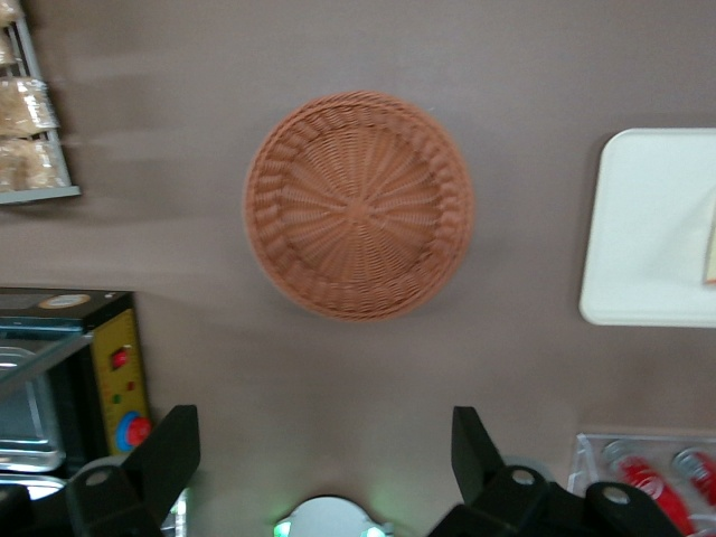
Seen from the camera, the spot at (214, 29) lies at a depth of 557 mm.
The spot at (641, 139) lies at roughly 554 mm from the camera.
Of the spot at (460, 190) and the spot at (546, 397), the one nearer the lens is the spot at (460, 190).
